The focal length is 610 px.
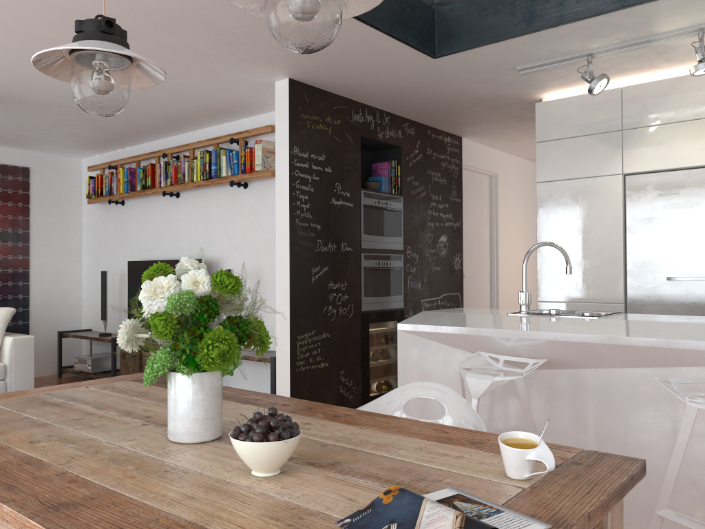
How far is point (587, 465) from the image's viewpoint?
4.14ft

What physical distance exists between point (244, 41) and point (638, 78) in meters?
2.77

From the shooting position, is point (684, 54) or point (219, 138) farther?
point (219, 138)

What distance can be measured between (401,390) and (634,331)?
1047 mm

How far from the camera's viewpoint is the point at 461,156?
20.3 feet

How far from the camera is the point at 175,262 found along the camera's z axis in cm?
570

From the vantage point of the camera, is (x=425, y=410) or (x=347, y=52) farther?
(x=347, y=52)

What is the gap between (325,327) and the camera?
4.55 m

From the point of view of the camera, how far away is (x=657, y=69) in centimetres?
415

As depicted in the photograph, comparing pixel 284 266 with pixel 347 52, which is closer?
pixel 347 52

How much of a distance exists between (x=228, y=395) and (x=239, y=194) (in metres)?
3.62

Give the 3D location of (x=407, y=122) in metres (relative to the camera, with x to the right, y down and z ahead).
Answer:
(0.49, -1.26, 5.43)

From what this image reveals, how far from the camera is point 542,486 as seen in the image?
3.75 ft

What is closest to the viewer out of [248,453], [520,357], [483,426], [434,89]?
[248,453]

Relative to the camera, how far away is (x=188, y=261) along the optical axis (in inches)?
58.6

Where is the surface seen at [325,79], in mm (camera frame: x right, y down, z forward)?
(-188, -1309, 4322)

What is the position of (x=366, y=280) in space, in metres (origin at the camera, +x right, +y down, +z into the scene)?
(0.11, 0.13, 4.92)

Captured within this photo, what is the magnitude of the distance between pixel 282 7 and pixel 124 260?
590cm

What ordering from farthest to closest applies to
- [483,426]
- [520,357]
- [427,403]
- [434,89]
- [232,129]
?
[232,129], [434,89], [427,403], [520,357], [483,426]

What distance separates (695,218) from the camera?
13.2 ft

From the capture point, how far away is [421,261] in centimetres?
556

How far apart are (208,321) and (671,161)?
375cm

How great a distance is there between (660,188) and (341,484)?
12.5ft
